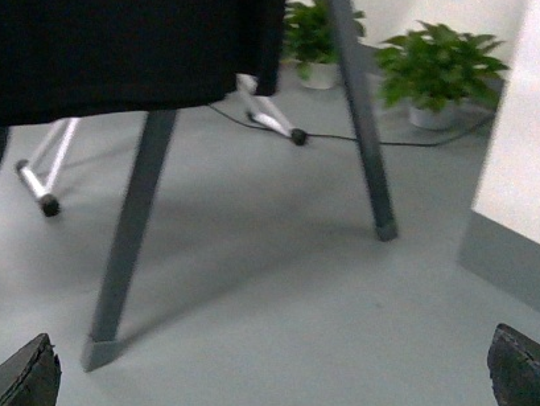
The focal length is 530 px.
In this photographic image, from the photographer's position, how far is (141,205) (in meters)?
0.698

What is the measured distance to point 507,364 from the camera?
9.8cm

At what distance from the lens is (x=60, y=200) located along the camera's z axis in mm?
1263

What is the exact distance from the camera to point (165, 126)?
661mm

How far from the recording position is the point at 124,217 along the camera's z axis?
2.317 ft

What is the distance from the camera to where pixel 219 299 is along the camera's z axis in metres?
0.979
